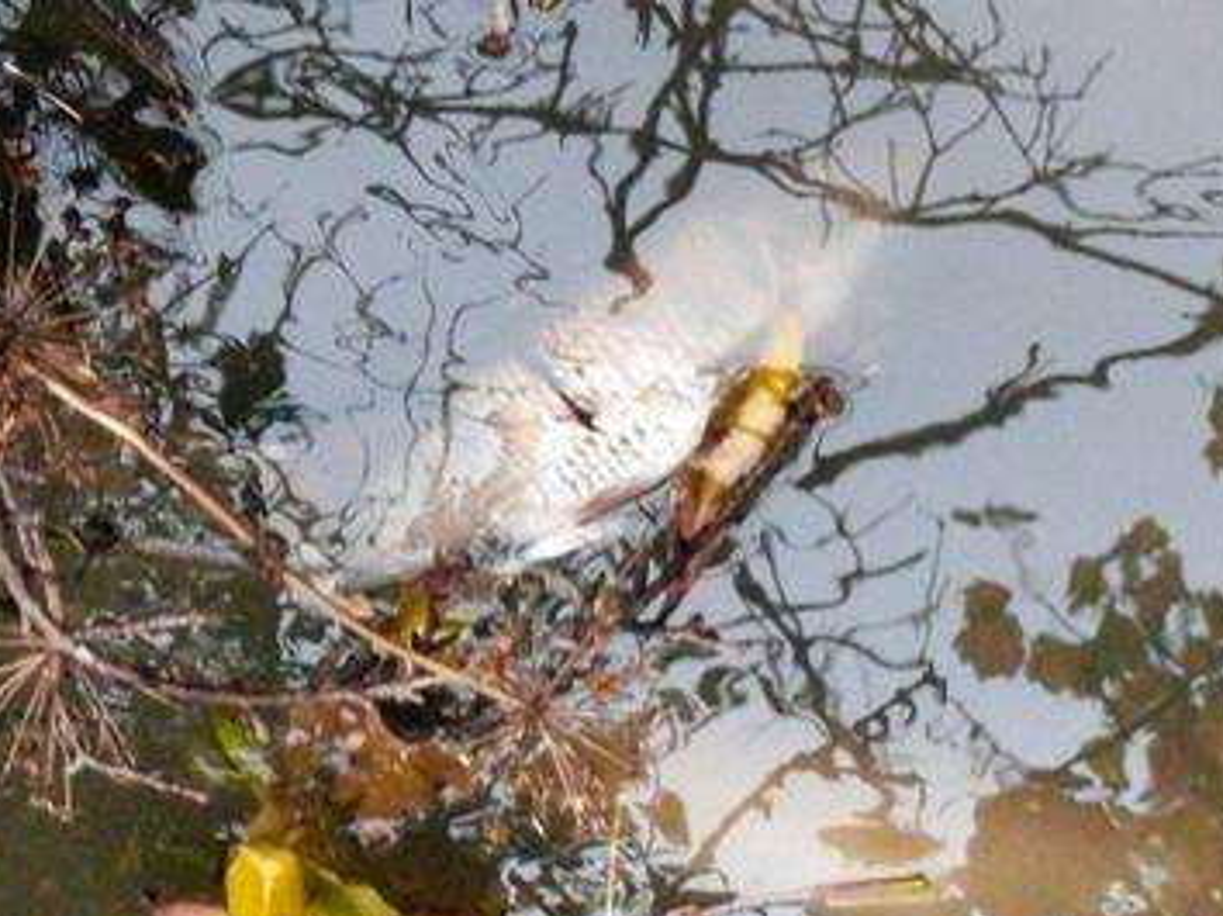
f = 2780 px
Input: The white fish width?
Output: ~0.09 m
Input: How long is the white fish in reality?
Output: ~0.29 m
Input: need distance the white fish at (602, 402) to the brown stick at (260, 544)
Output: ~0.17 m
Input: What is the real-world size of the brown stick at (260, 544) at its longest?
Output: ~0.27 m
